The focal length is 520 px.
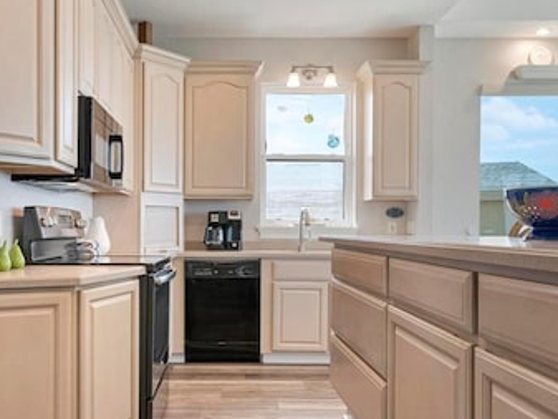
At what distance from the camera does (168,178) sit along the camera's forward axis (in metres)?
4.18

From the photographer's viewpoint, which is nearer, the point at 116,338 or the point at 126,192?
the point at 116,338

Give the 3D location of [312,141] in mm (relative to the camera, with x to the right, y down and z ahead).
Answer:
(287, -628, 4911)

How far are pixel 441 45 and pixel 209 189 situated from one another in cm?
241

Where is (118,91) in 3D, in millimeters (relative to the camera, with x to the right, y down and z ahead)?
(-1121, -814, 3501)

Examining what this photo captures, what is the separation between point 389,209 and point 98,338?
3319 mm

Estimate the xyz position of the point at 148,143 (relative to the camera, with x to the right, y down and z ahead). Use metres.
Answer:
(-1.06, -0.53, 4.06)

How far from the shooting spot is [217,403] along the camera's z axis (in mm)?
3107

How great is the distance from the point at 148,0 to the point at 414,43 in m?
2.29

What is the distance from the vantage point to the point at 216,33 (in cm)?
461

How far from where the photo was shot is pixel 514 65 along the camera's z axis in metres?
4.87

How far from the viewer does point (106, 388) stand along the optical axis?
2083 millimetres

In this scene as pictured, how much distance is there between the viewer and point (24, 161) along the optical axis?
2018mm

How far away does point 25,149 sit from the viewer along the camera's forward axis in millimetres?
2000

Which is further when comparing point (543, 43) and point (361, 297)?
point (543, 43)

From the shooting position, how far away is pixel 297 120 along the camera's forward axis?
489cm

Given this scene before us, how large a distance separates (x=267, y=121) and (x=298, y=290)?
5.39 feet

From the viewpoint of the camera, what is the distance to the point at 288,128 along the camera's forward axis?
16.1 feet

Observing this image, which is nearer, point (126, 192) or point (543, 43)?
point (126, 192)

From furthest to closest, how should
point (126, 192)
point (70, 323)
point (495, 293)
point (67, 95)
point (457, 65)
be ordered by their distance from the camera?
point (457, 65) > point (126, 192) > point (67, 95) > point (70, 323) > point (495, 293)

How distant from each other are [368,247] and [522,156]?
11.4 ft

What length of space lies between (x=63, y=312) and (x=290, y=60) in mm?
3526

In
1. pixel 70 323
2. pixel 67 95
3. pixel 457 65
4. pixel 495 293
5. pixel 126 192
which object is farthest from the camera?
pixel 457 65
